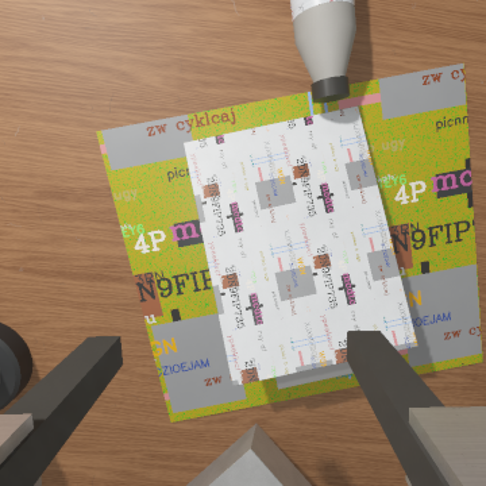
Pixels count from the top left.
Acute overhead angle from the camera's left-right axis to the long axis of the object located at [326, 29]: 81°
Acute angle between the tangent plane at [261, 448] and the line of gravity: 1°
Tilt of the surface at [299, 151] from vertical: 74°
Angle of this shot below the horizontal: 80°
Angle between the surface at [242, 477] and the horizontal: 15°
